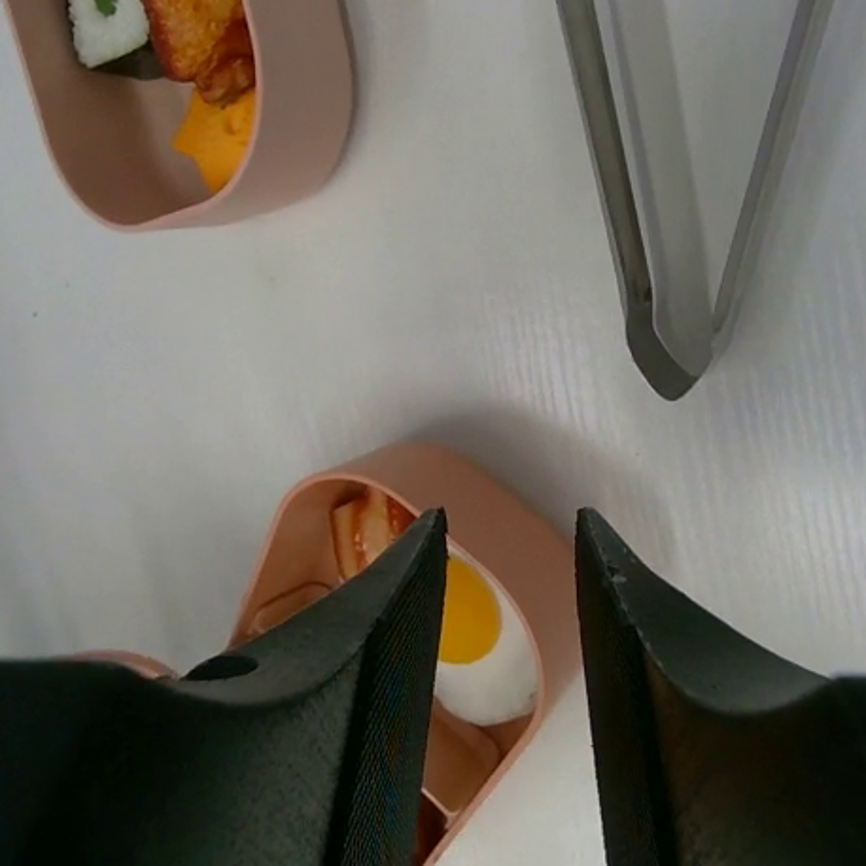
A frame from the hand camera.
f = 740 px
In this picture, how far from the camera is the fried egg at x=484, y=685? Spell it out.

Ten inches

